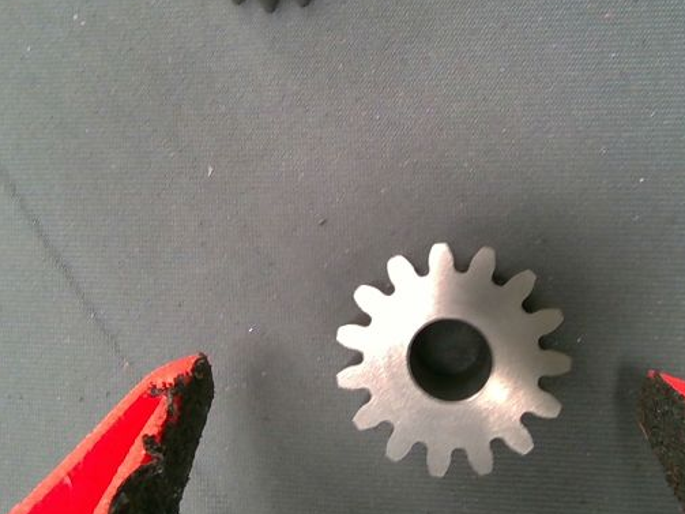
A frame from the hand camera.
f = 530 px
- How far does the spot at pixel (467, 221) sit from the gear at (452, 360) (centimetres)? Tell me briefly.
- 3.0 centimeters
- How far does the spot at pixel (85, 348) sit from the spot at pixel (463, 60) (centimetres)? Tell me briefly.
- 10.9 centimeters
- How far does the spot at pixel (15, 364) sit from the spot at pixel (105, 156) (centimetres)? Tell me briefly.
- 5.4 centimeters
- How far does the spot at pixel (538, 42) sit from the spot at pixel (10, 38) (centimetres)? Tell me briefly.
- 12.6 centimeters
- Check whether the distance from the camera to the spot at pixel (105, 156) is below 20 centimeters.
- yes
